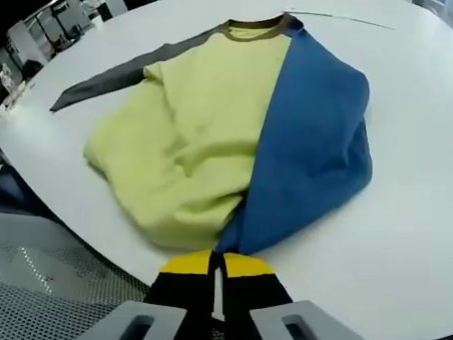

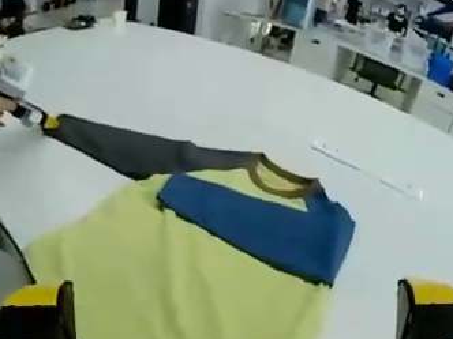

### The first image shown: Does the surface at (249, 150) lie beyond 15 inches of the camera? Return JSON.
{"result": false}

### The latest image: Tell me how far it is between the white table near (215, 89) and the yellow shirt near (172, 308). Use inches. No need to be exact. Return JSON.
{"result_in": 26}

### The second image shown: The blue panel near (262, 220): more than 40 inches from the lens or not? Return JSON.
{"result": false}

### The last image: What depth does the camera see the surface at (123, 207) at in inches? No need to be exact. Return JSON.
{"result_in": 17}

